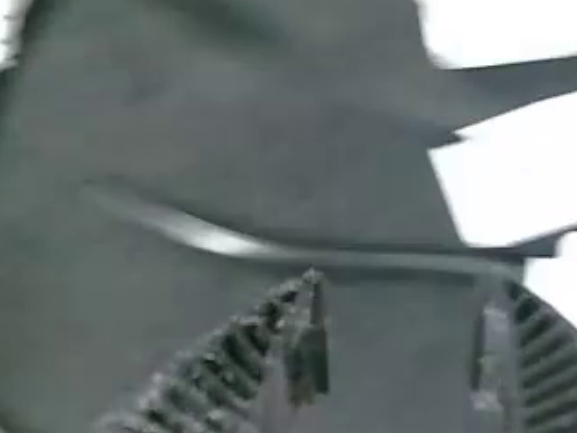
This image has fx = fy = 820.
Using depth, how far is the spot at (60,51) from the spot at (139,279)? A rough figure will do.
Answer: 7 centimetres
depth from camera for the spot at (516,50)
A rough figure will do.
Answer: 21 centimetres
Between the spot at (516,50) and the spot at (246,359), how far is it? A rough figure will do.
Answer: 14 centimetres
Going by depth from the camera, is the spot at (2,75) the nearer one relative to the spot at (246,359)?
Answer: no
please estimate depth for the spot at (304,255)
A rough figure will do.
Answer: 23 centimetres
From this vantage point, how far off is the spot at (139,279)? A rough figure will do.
Answer: 24 centimetres
How far away does the spot at (60,51) sit from the point where this was shot? A rough figure will do.
Answer: 25 centimetres
If I'm looking through this camera, how far away is the spot at (60,226)? A rough figure will do.
Answer: 25 centimetres
